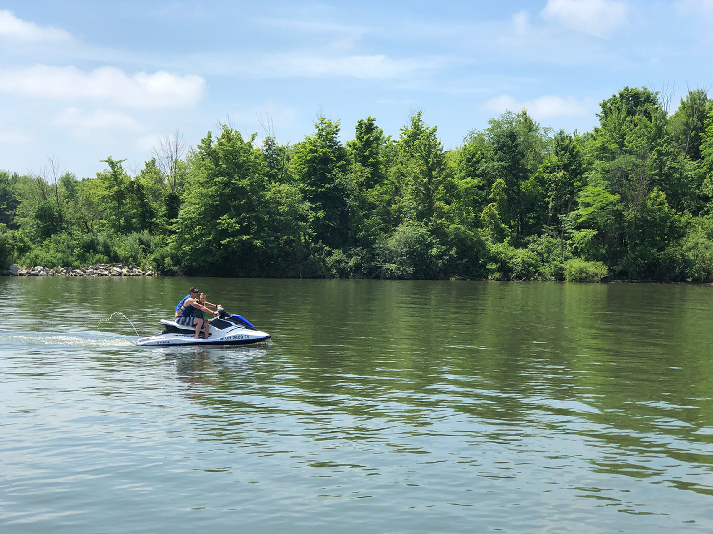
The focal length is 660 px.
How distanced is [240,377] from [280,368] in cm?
163

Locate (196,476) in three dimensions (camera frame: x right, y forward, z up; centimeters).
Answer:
(-265, 1091, -348)

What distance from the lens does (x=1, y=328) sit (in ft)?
93.0

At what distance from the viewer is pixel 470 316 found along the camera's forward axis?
37.8 meters

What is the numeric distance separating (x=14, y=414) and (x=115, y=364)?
6605 millimetres

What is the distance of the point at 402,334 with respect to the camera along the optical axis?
2948cm

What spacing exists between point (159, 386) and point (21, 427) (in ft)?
15.3

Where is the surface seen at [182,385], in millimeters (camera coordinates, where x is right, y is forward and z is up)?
(-4810, 18188, -3283)

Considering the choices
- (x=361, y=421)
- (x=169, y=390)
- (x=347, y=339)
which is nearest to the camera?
(x=361, y=421)

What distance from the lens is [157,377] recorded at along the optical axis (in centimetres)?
1934

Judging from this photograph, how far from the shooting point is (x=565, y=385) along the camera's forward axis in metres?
18.6

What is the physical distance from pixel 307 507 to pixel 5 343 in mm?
19727

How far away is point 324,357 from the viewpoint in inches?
899

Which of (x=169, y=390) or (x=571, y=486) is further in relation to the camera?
(x=169, y=390)

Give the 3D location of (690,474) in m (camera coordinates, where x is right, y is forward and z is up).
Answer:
(5.74, 11.28, -3.58)

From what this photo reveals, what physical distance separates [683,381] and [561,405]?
18.0 feet

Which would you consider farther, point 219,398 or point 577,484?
point 219,398

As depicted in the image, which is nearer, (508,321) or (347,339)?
(347,339)

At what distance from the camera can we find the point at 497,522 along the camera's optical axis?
9234 mm

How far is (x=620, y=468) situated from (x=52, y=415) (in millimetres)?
11818

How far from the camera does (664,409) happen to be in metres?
16.0

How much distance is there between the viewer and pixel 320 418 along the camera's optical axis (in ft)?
48.1

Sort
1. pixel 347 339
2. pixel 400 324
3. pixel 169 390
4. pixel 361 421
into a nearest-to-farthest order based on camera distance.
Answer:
1. pixel 361 421
2. pixel 169 390
3. pixel 347 339
4. pixel 400 324
